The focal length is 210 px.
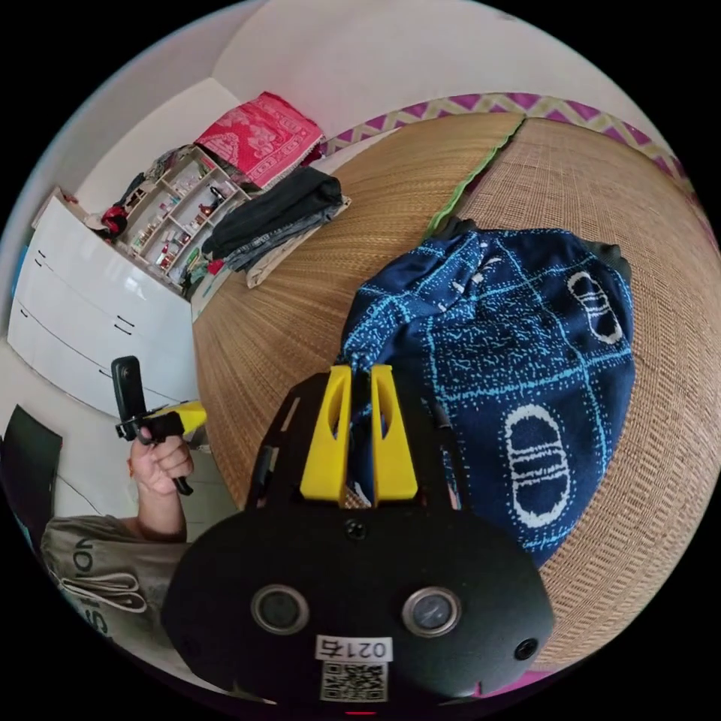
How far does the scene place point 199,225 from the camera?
1.793 metres

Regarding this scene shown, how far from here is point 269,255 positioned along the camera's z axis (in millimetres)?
724

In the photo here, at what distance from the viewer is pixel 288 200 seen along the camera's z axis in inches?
23.44

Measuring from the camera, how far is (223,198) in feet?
6.006

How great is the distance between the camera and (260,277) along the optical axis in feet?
2.351

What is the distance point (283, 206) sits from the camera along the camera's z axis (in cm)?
60.2

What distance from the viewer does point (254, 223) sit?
614mm

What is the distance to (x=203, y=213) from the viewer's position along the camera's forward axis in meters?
1.769
